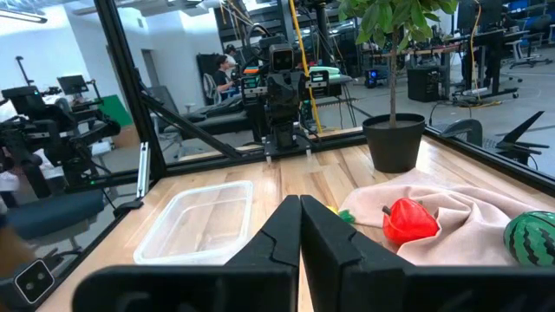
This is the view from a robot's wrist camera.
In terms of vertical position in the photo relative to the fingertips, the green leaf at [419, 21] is further up.
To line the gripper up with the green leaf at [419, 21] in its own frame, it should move 211 mm to the right and 102 mm up.
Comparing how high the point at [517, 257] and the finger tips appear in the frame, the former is lower.
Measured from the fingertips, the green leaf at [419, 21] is 447 mm away.
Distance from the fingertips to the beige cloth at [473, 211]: 346 mm.
